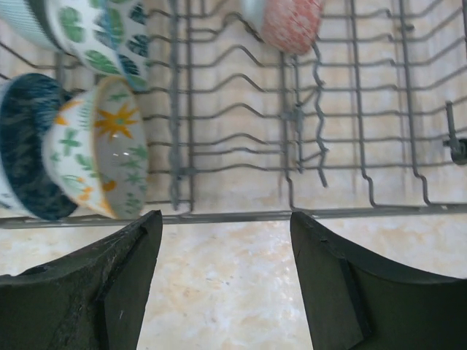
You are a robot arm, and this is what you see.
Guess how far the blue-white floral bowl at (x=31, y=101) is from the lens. approx. 24.0 centimeters
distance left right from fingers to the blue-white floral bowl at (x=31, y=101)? left: 16.7 centimeters
